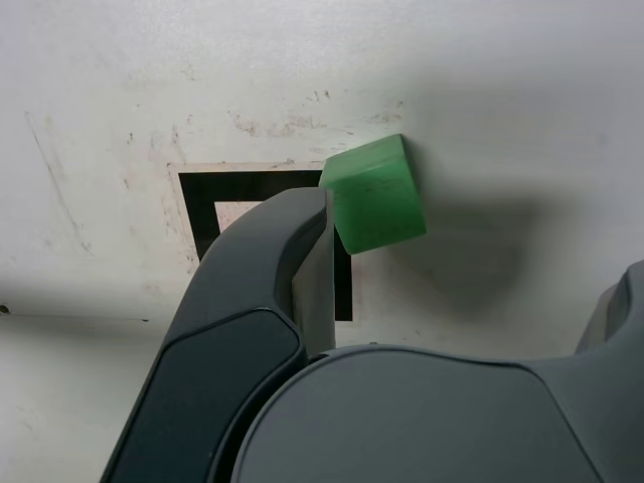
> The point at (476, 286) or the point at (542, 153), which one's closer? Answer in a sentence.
Pretty sure it's the point at (542, 153).
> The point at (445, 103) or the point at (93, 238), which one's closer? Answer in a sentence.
Pretty sure it's the point at (445, 103).
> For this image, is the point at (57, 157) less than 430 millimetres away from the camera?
Yes
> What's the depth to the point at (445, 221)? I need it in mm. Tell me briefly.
Estimated at 222 millimetres.
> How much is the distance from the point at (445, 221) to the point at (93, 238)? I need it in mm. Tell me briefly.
Estimated: 222 millimetres.
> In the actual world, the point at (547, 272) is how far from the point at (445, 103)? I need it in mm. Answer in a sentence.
It comes to 120 millimetres.
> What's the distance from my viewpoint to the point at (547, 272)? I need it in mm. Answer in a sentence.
I'd say 230 millimetres.
